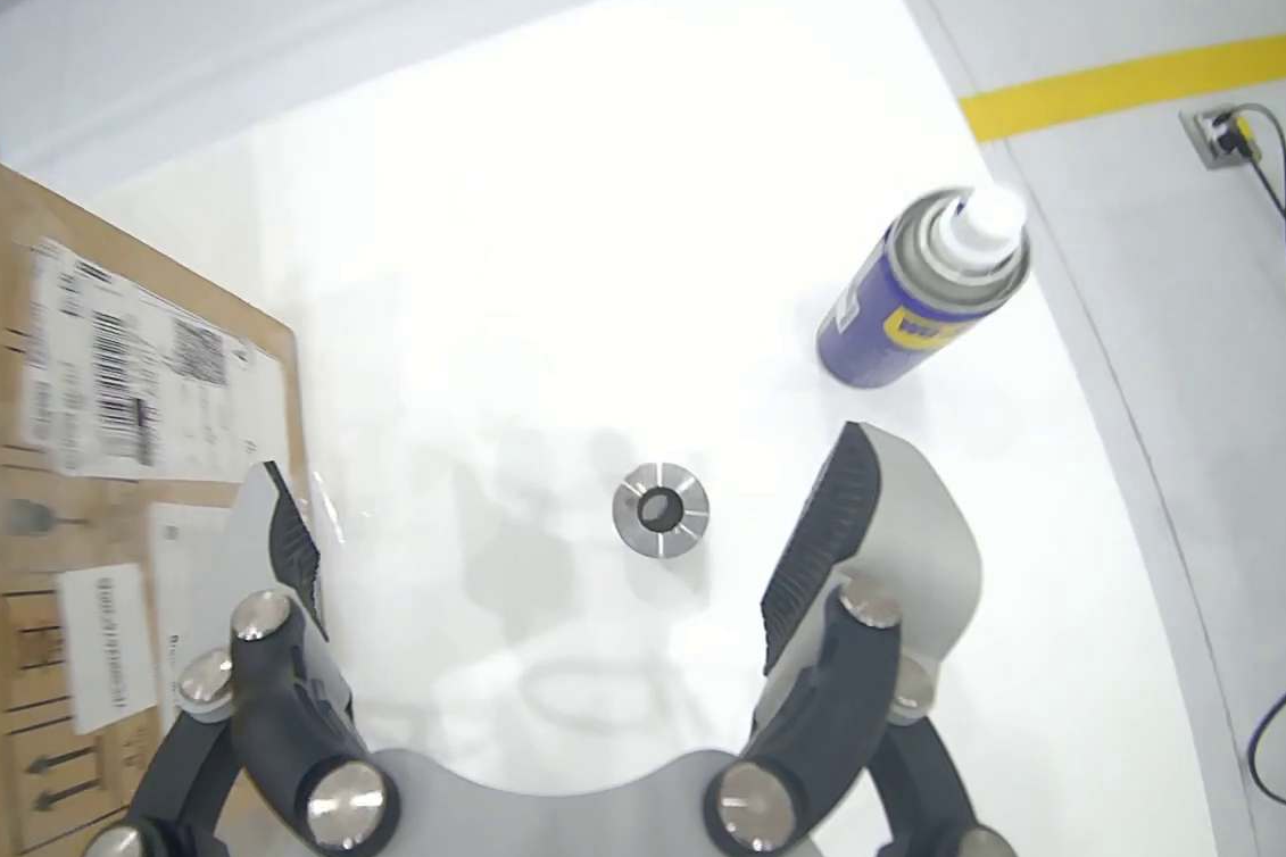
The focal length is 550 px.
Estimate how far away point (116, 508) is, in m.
0.199
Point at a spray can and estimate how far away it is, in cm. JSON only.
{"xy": [950, 259], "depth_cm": 16.0}
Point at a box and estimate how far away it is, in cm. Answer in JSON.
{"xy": [60, 384], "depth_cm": 18.7}
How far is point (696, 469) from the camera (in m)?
0.265
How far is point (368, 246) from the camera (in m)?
0.319
